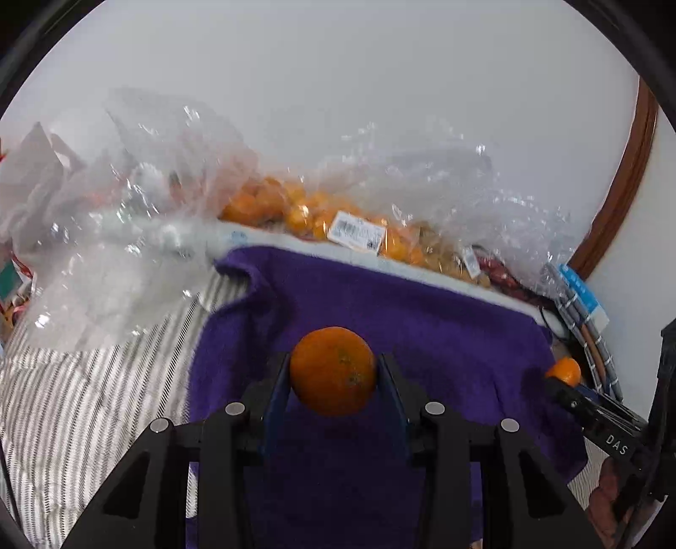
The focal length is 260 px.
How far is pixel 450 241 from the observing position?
304mm

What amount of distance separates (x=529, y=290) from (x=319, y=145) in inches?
15.09

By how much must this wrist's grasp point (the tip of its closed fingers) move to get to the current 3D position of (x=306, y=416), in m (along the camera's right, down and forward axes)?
(-0.016, 0.040, 0.013)

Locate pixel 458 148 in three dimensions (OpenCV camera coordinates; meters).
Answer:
(0.179, -0.207, 0.300)

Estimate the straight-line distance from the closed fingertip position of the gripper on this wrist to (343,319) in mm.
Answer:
76

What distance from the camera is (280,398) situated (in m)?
0.09

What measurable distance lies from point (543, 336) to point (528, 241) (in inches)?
7.01

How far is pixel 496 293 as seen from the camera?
0.28 meters

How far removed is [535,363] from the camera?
227 millimetres

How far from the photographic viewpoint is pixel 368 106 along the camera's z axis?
26.4 cm

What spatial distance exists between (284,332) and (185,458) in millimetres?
124

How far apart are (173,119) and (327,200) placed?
0.20m

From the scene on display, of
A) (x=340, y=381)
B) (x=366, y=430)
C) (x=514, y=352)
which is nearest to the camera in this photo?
(x=340, y=381)

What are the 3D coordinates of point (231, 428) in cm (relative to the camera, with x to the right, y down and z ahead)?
(-3.0, 4.0, 6.5)

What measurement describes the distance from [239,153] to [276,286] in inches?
5.60

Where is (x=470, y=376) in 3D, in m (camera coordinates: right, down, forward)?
(0.123, 0.075, 0.203)

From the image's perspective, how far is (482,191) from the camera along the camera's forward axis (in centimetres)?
31.8

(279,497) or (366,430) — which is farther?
(366,430)

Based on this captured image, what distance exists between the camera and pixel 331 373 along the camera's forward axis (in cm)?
10.1

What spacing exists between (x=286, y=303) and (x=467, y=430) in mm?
152

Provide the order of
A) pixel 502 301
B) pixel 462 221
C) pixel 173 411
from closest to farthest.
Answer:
pixel 173 411 → pixel 502 301 → pixel 462 221

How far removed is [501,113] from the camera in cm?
26.0

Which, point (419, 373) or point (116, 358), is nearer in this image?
point (116, 358)

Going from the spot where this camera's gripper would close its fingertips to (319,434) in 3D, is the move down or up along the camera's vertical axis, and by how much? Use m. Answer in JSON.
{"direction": "down", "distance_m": 0.049}

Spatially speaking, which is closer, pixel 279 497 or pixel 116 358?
pixel 279 497

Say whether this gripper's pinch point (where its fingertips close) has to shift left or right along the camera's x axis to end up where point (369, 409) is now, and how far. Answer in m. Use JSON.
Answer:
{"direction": "right", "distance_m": 0.024}

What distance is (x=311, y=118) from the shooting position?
0.27m
